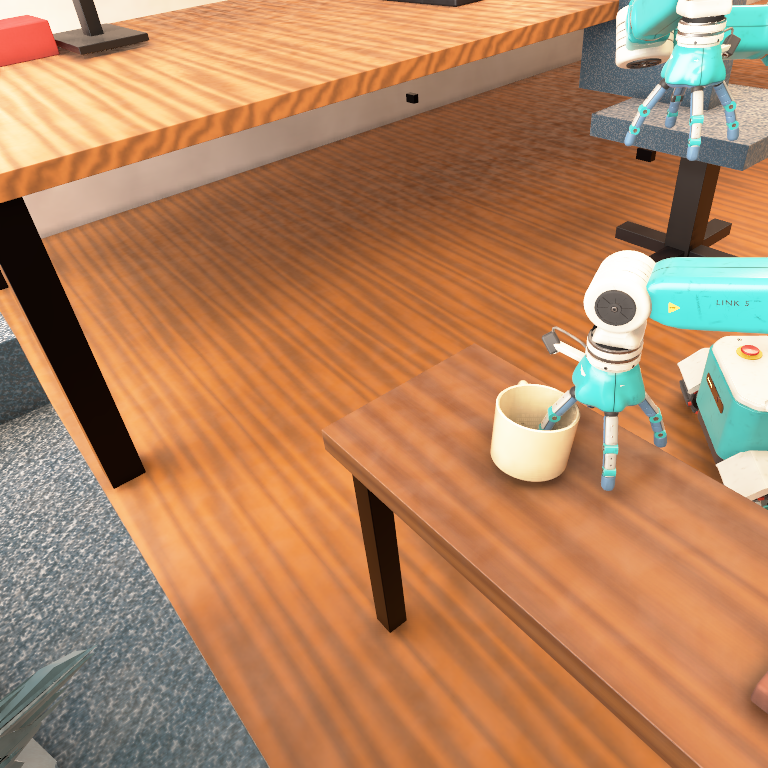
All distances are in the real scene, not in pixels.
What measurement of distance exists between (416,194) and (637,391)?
2.156 m

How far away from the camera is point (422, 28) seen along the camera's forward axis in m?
1.700

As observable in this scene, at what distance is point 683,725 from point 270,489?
3.412 feet

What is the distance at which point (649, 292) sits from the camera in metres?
0.644

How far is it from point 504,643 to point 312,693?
338 mm

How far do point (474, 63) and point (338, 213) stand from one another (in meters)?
1.712

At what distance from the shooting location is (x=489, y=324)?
1.909 m

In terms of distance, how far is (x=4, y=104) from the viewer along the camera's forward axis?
144.6cm

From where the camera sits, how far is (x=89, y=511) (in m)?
0.802

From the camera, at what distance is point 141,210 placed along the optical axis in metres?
2.868

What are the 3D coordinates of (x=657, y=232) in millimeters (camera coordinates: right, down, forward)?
(865, -479, 2052)

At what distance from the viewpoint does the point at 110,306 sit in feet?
7.232

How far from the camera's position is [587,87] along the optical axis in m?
1.959

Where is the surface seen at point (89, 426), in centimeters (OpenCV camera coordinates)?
(-63.5, 9.2, 140.0)

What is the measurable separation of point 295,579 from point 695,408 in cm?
99.1

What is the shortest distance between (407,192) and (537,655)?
209.1 cm

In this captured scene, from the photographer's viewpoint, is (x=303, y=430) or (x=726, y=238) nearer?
(x=303, y=430)

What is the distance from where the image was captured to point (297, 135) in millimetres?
3229

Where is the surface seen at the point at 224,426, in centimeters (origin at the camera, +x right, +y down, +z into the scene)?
(-40.6, 10.8, 165.3)

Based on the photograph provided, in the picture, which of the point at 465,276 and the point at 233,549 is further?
the point at 465,276

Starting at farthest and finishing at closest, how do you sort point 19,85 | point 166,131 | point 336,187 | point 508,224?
1. point 336,187
2. point 508,224
3. point 19,85
4. point 166,131

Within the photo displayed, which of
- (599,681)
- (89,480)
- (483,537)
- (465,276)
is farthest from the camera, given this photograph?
(465,276)

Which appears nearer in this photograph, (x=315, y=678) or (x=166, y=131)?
(x=315, y=678)
